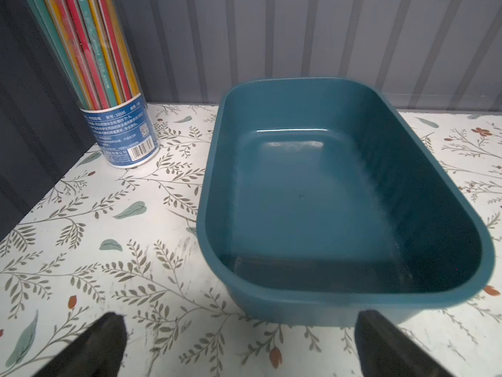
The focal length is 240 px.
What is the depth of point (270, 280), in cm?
19.0
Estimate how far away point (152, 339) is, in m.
0.17
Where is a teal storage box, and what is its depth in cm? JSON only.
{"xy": [338, 225], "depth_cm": 22.2}
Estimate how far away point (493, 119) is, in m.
0.32
